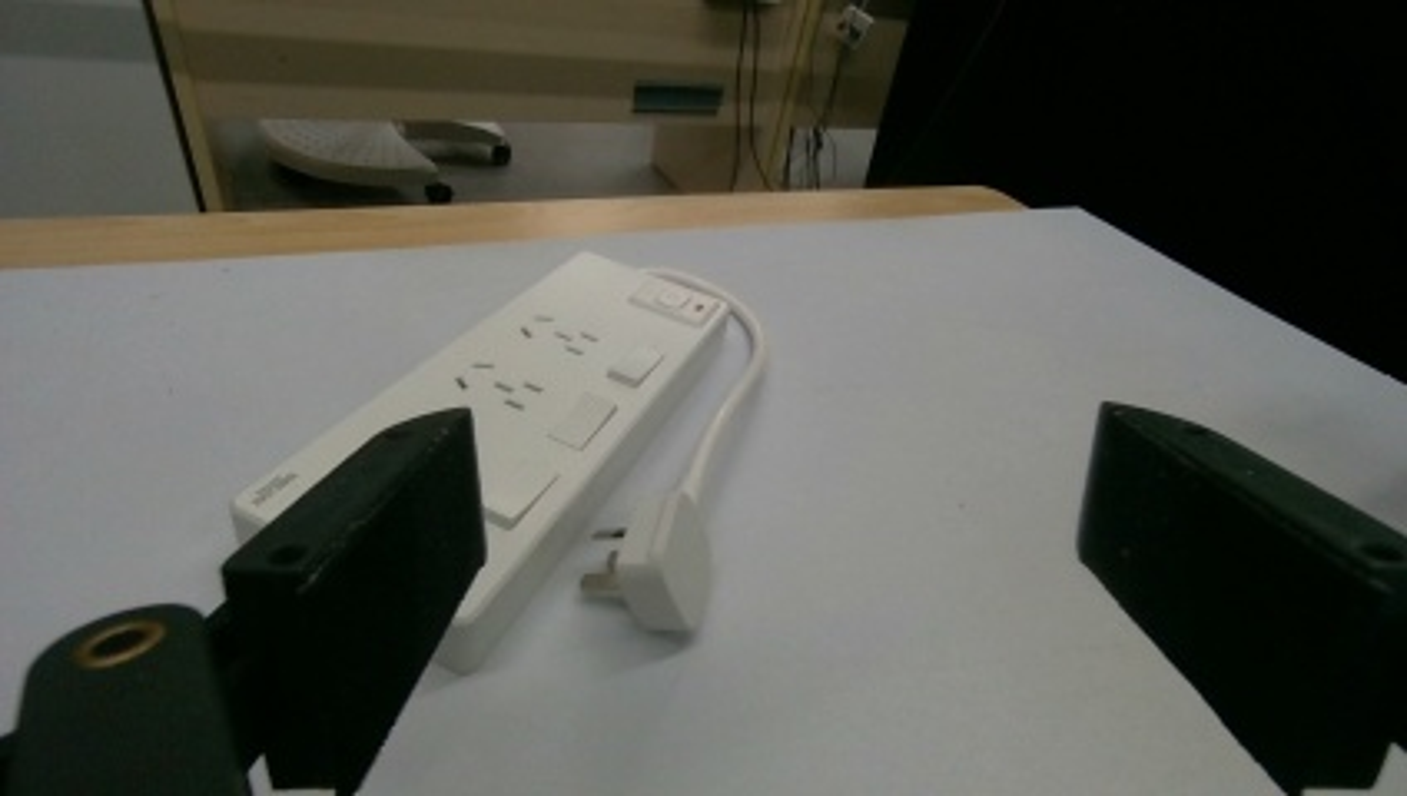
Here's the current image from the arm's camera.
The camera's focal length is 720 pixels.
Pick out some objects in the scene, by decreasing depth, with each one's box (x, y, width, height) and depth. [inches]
1. white swivel chair base: [259, 119, 252, 83], 65.3 in
2. white power strip: [232, 255, 498, 418], 11.3 in

